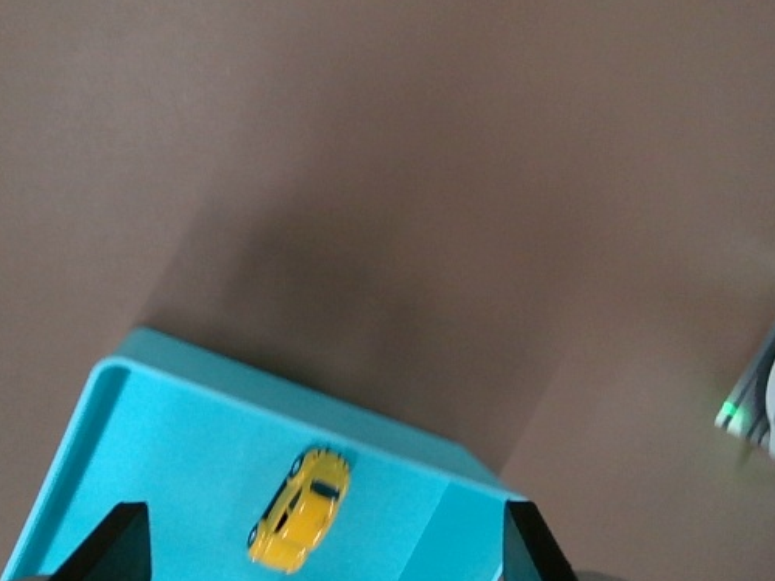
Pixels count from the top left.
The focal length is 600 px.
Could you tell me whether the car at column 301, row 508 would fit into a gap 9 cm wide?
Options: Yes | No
Yes
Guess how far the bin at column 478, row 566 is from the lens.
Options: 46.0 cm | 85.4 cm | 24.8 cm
46.0 cm
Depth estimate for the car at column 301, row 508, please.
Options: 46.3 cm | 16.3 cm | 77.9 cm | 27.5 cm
46.3 cm
